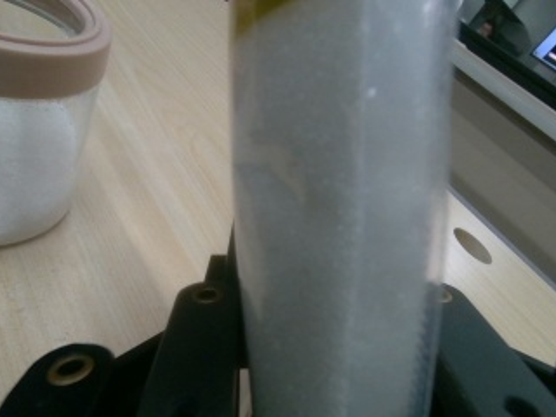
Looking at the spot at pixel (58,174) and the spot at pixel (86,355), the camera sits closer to the spot at pixel (86,355).
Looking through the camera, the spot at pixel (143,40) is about 36 cm away.
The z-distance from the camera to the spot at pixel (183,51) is 39 cm.
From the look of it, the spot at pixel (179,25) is 43 cm from the camera.
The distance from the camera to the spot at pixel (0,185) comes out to 13 cm.
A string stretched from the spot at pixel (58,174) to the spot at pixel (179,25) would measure 34 cm.
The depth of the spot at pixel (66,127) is 13 cm.
